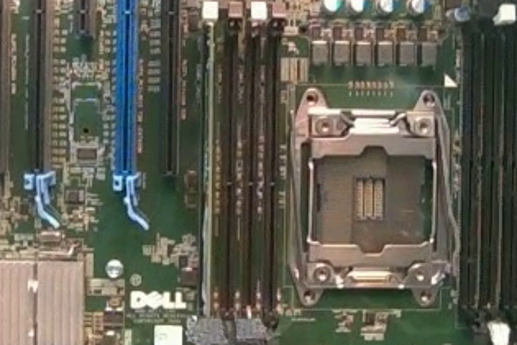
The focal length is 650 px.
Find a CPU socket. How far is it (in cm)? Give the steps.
Pixel: (371, 227)
Edges: (372, 287), (374, 110)
Size in pixels = √((374 − 372)² + (287 − 110)²) = 177 px
True size ≈ 8.4 cm
Distance = focal length × true size / size in pixels = 650 × 8.4 / 177 = 30.8 cm
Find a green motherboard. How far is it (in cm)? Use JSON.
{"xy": [168, 51], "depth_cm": 30.5}
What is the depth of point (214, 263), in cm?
30.8
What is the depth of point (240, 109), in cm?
30.9
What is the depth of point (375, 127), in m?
0.305
